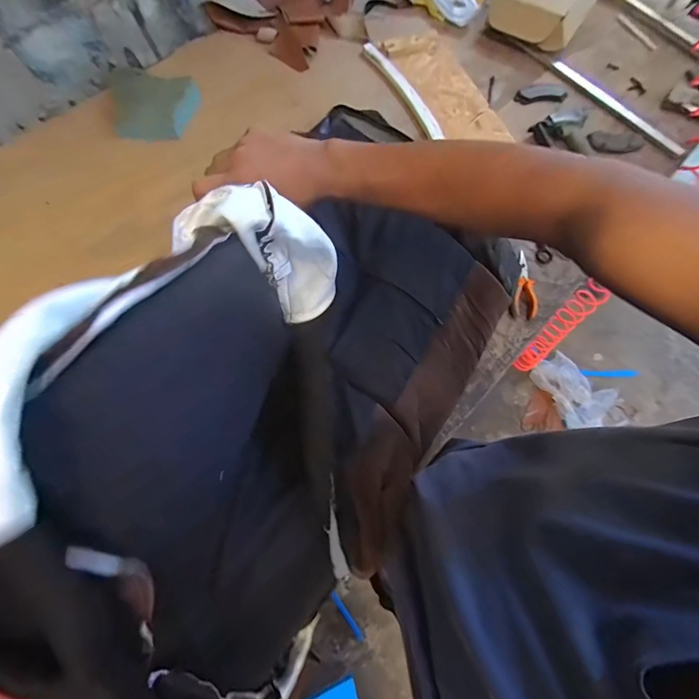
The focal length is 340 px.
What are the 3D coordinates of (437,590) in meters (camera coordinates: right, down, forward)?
(0.072, 0.197, 0.278)

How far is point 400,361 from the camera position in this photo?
2.025 feet

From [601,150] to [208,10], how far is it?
1161 mm

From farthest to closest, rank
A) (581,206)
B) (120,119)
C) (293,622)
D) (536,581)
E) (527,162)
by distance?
(120,119), (293,622), (527,162), (581,206), (536,581)

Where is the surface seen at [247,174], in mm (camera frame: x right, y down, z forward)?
(-100, -173, 336)

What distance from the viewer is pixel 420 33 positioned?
107.3 centimetres

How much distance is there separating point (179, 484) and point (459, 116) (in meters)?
1.08

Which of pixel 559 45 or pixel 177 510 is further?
pixel 559 45

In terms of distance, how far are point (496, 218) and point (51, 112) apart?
3.892 ft

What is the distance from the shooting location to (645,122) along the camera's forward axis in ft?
3.05

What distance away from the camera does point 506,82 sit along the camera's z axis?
0.96 meters

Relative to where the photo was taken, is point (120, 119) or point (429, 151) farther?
point (120, 119)

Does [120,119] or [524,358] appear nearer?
[120,119]

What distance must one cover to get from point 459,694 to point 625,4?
1.73 metres

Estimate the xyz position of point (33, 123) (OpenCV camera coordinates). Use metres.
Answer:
(-0.821, -0.586, 0.884)

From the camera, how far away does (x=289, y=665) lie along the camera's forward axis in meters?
0.48

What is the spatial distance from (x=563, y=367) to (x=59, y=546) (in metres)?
1.73

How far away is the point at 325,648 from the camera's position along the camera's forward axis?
4.194 feet

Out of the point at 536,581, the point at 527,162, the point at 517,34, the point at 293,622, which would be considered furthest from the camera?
the point at 517,34

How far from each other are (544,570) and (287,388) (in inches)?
11.76

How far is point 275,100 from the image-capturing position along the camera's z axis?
945 mm

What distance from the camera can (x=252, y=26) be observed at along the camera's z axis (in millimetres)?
1010

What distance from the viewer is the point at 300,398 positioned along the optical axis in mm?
419
